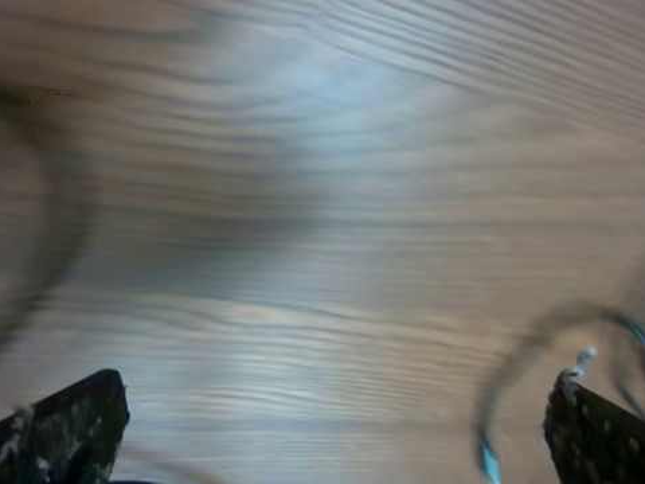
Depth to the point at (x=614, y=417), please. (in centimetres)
About 7.2 cm.

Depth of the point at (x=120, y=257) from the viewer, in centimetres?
About 19.7 cm.

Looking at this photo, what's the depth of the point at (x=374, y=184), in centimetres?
About 21.4 cm.

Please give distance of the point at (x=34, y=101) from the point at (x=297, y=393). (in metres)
About 0.184 m.

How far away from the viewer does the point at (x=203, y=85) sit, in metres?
About 0.181 m.

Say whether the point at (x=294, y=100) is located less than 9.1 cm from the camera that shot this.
No.

